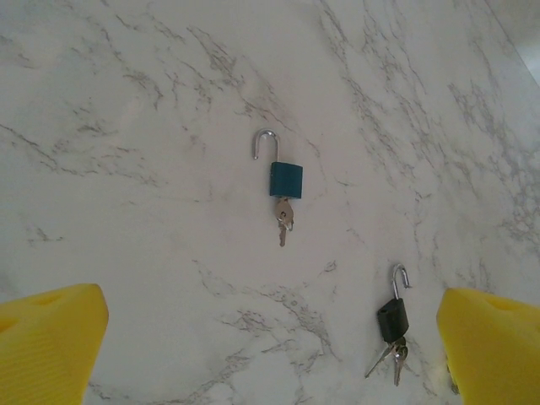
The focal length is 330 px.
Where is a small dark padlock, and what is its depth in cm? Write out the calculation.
Pixel: (392, 320)
Edge pixels: (391, 343), (395, 266)
Size in the image = √((395 - 391)² + (343 - 266)²) = 77 px
Physical size ≈ 6.8 cm
Depth = focal length × physical size / size in the image = 330 × 6.8 / 77 = 29.1 cm
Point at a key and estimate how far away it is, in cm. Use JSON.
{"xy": [400, 356], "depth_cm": 30.0}
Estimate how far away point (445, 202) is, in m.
0.366
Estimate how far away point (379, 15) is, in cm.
32.1
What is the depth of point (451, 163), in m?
0.378
